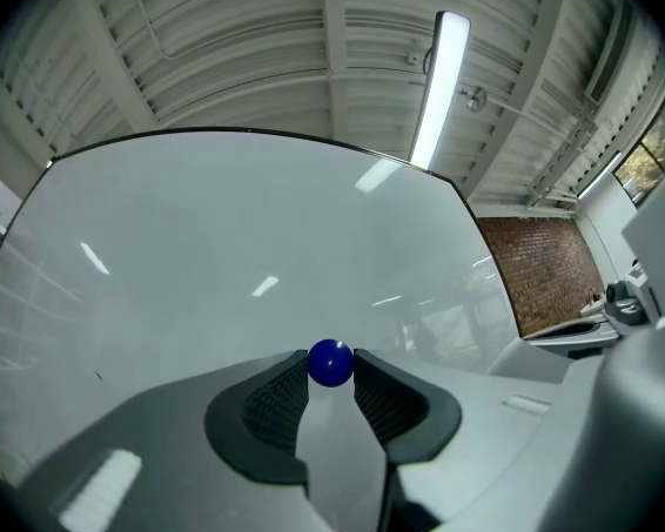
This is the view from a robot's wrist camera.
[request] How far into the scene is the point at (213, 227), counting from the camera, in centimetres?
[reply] 17.6 cm
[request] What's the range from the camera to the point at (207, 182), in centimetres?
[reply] 19.7 cm
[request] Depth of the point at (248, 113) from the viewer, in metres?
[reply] 1.024 m
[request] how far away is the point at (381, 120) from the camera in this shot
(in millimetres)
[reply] 1221 mm
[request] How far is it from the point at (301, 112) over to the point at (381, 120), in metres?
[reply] 0.666 m
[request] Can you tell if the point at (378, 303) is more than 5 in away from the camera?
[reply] Yes
